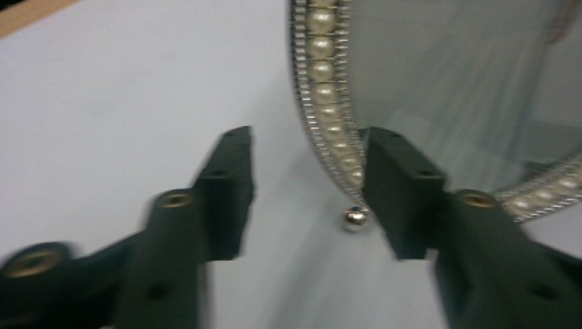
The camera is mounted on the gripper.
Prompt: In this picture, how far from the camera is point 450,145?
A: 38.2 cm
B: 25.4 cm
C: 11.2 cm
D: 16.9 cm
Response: D

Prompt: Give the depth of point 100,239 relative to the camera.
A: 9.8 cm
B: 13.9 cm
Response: B

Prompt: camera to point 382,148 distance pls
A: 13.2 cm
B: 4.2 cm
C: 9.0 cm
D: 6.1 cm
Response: C

